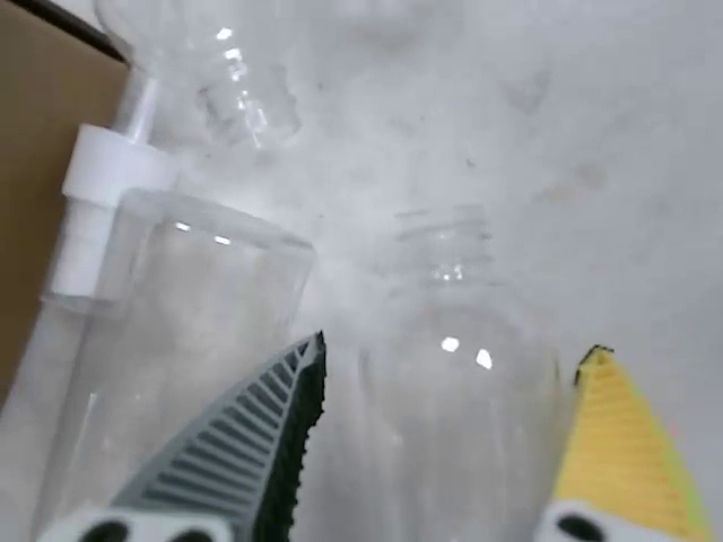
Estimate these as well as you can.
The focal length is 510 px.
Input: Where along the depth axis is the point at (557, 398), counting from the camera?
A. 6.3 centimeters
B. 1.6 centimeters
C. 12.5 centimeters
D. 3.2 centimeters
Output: C
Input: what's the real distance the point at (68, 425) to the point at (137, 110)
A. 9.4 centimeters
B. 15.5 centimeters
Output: A
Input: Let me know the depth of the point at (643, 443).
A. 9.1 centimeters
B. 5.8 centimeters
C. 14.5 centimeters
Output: A
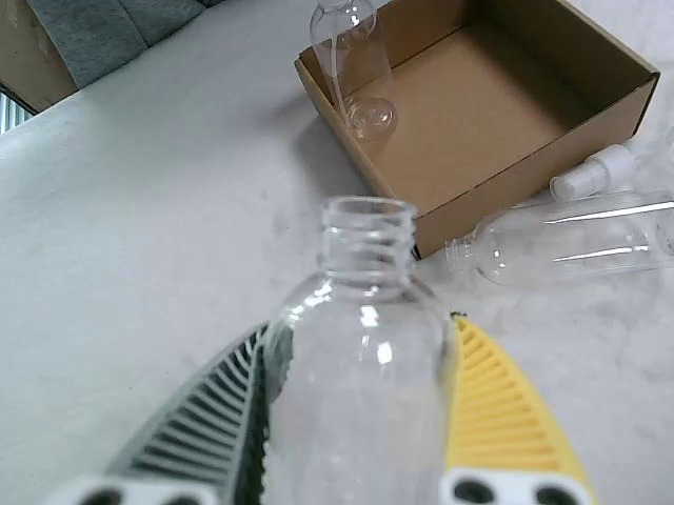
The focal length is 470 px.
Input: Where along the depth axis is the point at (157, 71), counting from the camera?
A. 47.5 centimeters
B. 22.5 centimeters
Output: A
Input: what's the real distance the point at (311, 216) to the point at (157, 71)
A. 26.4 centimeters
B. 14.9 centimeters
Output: A
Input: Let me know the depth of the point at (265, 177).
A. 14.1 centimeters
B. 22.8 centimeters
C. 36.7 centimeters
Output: C
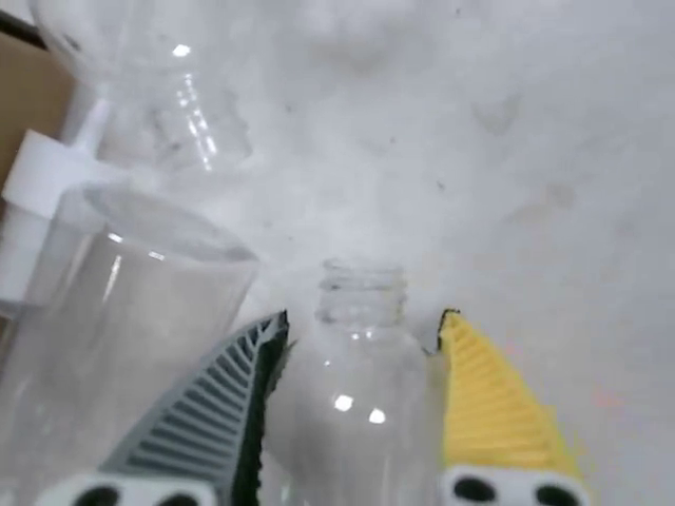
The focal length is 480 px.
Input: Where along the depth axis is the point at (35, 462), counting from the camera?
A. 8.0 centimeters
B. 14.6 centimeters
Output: B
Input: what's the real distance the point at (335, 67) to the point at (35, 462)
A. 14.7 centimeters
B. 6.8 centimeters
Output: A
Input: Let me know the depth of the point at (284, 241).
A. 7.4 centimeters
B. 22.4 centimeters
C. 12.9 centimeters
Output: C
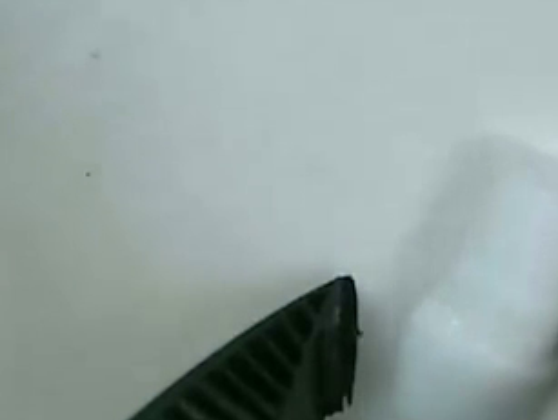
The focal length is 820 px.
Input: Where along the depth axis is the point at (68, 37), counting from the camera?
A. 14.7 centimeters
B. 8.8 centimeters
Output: A
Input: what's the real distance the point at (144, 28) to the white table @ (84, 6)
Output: 1.1 centimeters
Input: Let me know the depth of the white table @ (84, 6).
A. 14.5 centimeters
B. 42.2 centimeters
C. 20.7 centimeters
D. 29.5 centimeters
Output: A
